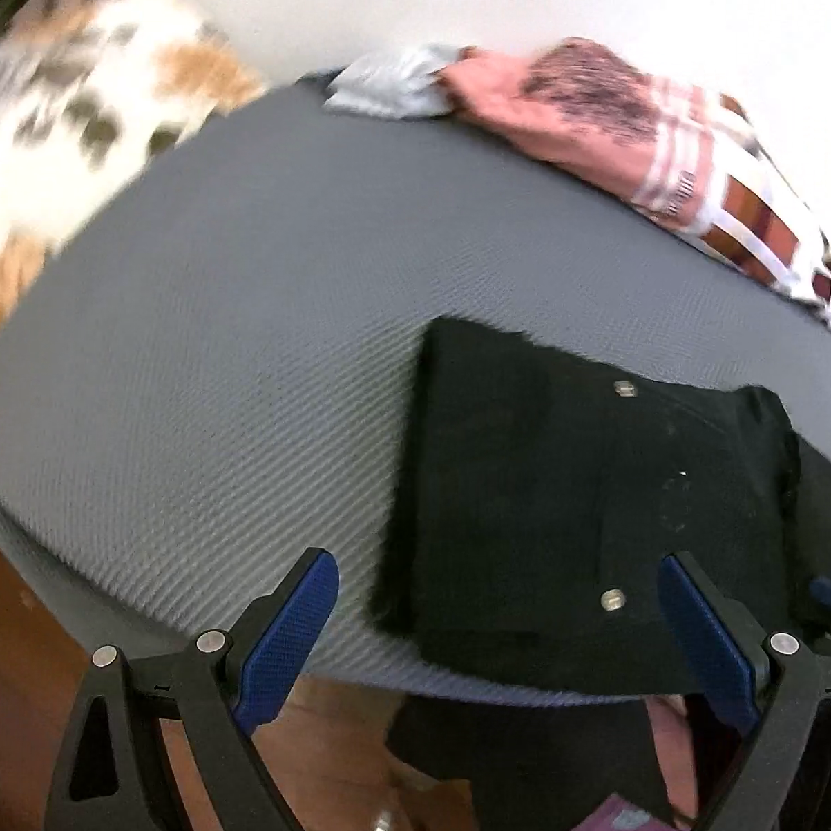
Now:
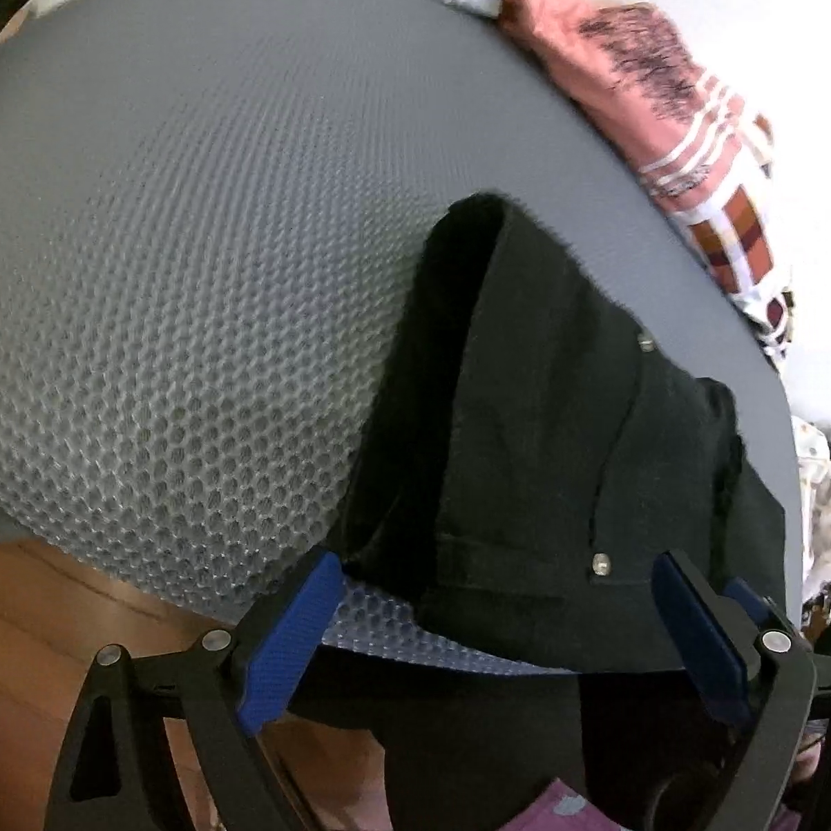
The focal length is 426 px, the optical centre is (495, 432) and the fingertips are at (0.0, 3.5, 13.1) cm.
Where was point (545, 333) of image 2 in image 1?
[499, 420]
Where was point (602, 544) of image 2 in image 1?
[611, 581]
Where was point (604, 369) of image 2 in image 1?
[574, 427]
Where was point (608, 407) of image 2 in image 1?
[587, 459]
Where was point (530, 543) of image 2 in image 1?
[527, 590]
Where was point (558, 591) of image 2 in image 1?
[568, 628]
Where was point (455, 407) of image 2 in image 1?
[424, 499]
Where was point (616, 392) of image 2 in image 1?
[593, 443]
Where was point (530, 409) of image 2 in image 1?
[494, 484]
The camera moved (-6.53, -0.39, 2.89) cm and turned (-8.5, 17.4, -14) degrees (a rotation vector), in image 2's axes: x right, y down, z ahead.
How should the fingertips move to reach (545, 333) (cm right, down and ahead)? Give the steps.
Same point in image 1: (499, 420)
Lens distortion: small
Without the rotation = (499, 420) rotated by (8.5, -17.4, 14) degrees = (377, 339)
Shift in x = 377 - 545 = -168 px
Pixels from centre = 377 - 495 = -118 px
Depth = (focal length * move right - pixels from centre * move ahead) / shift = (426 * (-6.53) - (-118) * 2.89) / (-168) = (-2781.78 - (-341.02)) / (-168) = -2440.76 / (-168) = 14.5 cm
Right of the camera = (x - centre x) * depth / focal length = (545 - 495) * 14.5 / 426 = 1.7 cm
Down from the camera = (y - centre y) * depth / focal length = (333 - 432) * 14.5 / 426 = -3.4 cm
Offset = (right, down, depth) - fingertips = (1.7, -3.4, 14.5) - (0.0, 3.5, 13.1) = (1.7, -6.9, 1.4) cm
Between the fingers? no
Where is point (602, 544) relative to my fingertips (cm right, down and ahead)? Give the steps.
Same point in image 1: (611, 581)
Lens distortion: small
Without the rotation = (611, 581) rotated by (8.5, -17.4, 14) degrees = (449, 517)
Shift in x = 449 - 602 = -153 px
Pixels from centre = 449 - 495 = -46 px
Depth = (focal length * move right - pixels from centre * move ahead) / shift = (426 * (-6.53) - (-46) * 2.89) / (-153) = (-2781.78 - (-132.94)) / (-153) = -2648.84 / (-153) = 17.3 cm
Right of the camera ≈ 4.6 cm
Down from the camera ≈ 4.8 cm
Offset = (right, down, depth) - fingertips = (4.6, 4.8, 17.3) - (0.0, 3.5, 13.1) = (4.6, 1.3, 4.2) cm
Between the fingers? no
